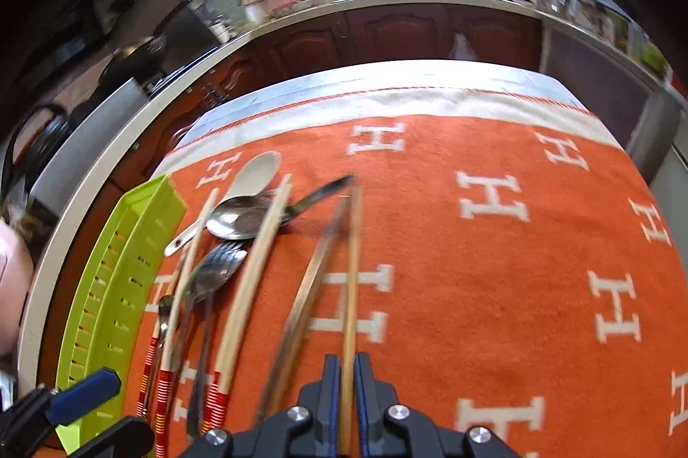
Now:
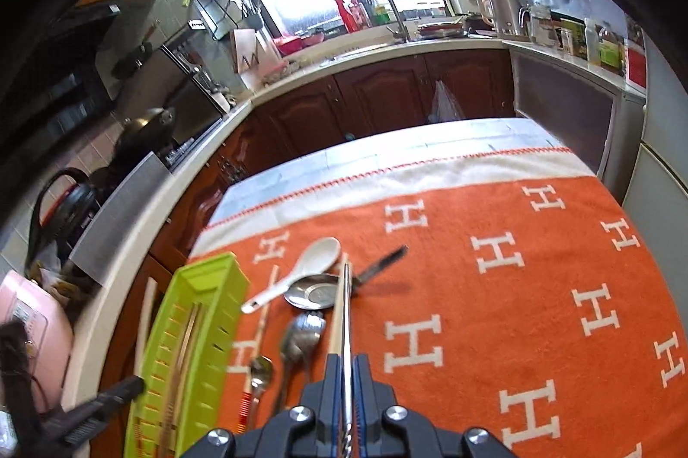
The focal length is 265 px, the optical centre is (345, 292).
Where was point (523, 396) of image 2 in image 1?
[495, 414]
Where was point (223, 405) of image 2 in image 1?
[135, 349]
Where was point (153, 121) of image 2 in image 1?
[141, 49]
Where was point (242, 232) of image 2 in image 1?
[198, 155]
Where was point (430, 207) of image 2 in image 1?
[411, 132]
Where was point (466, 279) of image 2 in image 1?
[441, 223]
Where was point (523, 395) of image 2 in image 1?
[494, 412]
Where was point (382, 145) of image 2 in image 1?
[373, 71]
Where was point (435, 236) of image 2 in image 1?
[410, 164]
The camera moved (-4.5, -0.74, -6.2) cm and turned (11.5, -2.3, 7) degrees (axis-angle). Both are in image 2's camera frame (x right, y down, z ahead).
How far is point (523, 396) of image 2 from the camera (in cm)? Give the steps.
In image 1: (495, 414)
Lens distortion: too large to triangulate
Depth by eye ≈ 14.7 cm
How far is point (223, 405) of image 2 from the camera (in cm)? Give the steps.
In image 1: (135, 349)
Lens distortion: too large to triangulate
Depth by eye ≈ 22.8 cm
